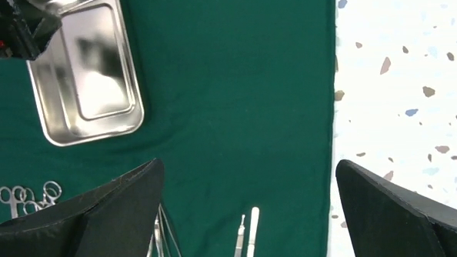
Q: Looking down the gripper's axis, how far ahead of the tips is the tray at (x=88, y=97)?
(A) 26.9 cm
(B) 15.5 cm
(C) 5.1 cm
(D) 8.9 cm
A: (A)
Q: Which side of the fingers is the tray on, and how far over?
(A) left by 26.4 cm
(B) right by 26.4 cm
A: (A)
Q: Compute the distance along the gripper's forward axis from the finger tips to the dark green cloth drape.
(A) 107.4 cm
(B) 34.1 cm
(C) 60.5 cm
(D) 190.6 cm
A: (B)
